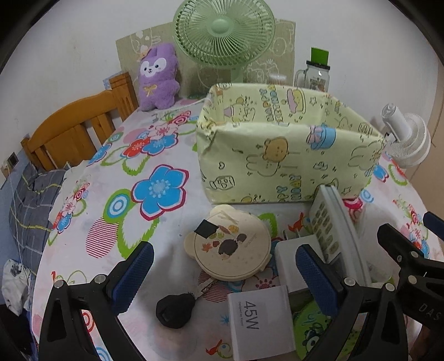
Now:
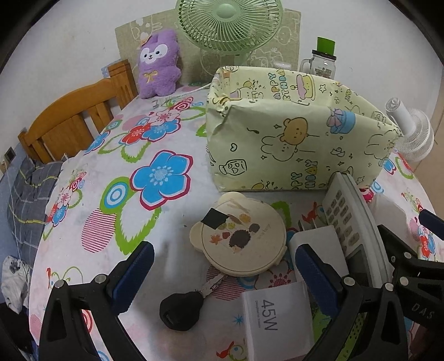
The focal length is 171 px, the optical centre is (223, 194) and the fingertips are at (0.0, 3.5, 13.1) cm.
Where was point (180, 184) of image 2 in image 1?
[176, 197]
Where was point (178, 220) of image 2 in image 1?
[174, 230]
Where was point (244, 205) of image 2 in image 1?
[233, 216]
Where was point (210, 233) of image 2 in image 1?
[202, 242]
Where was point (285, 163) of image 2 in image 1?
[270, 178]
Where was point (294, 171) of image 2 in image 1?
[279, 185]
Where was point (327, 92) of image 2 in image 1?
[318, 105]
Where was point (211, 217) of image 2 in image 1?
[203, 228]
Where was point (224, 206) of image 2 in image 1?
[215, 217]
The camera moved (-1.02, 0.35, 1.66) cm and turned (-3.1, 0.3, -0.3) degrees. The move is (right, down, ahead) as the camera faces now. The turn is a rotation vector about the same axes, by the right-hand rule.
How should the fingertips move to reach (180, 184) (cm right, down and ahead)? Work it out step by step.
Same point in image 1: (176, 197)
Lens distortion: small
Without the rotation = (176, 197) rotated by (3.1, -0.3, 0.3) degrees = (175, 187)
Shift in x = 175 − 180 = -5 px, too small to triangulate
Estimated depth ≈ 19.0 cm
Right of the camera ≈ -5.0 cm
Down from the camera ≈ -1.1 cm
From the fingertips = (right, down, depth) − fingertips = (-5.0, -1.1, 19.0) − (0.0, 3.5, 13.1) = (-5.0, -4.6, 5.9) cm
Between the fingers? no
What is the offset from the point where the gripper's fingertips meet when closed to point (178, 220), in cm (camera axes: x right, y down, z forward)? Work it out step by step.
Same point in image 1: (174, 230)
Lens distortion: small
Without the rotation = (174, 230) rotated by (3.1, -0.3, 0.3) degrees = (173, 220)
Shift in x = 173 − 178 = -5 px, too small to triangulate
Estimated depth ≈ 16.1 cm
Right of the camera ≈ -4.4 cm
Down from the camera ≈ 2.6 cm
From the fingertips = (right, down, depth) − fingertips = (-4.4, 2.6, 16.1) − (0.0, 3.5, 13.1) = (-4.4, -0.9, 3.0) cm
Between the fingers? no
